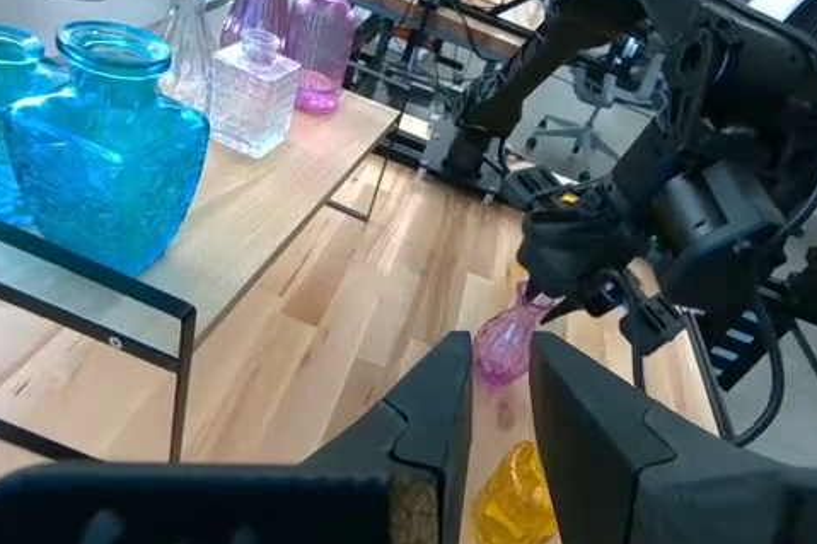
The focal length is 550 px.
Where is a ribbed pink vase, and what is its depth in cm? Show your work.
Pixel: (323, 26)
Opposite edges: (289, 34), (350, 42)
Size in pixels = sqrt((350 - 289)^2 + (42 - 34)^2) = 62 px
Physical size ≈ 5.5 cm
Depth = focal length * physical size / size in pixels = 550 * 5.5 / 62 = 48.8 cm
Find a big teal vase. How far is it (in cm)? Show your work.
Pixel: (106, 138)
Opposite edges: (62, 244), (153, 34)
Size in pixels = sqrt((153 - 62)^2 + (244 - 34)^2) = 229 px
Physical size ≈ 11.4 cm
Depth = focal length * physical size / size in pixels = 550 * 11.4 / 229 = 27.4 cm
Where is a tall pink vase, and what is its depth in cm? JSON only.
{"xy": [258, 9], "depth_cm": 51.5}
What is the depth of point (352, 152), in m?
0.51
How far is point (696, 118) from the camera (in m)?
0.32
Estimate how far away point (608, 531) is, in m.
0.07
